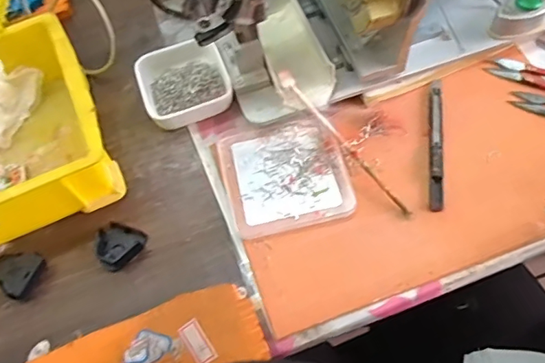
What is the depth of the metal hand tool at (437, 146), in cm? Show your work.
Opposite edges: (436, 80), (435, 211)
Real size across the view ≈ 11.9 cm
Apparent size = √((436 - 435)² + (211 - 80)²) = 131 px
Focal length ≈ 490 px
Depth = focal length · real size / apparent size = 490 · 11.9 / 131 = 44.5 cm
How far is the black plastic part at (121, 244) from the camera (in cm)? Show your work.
Opposite edges: (95, 242), (147, 242)
Real size across the view ≈ 4.4 cm
Apparent size = 147 - 95 = 52 px
Depth = focal length · real size / apparent size = 490 · 4.4 / 52 = 41.5 cm
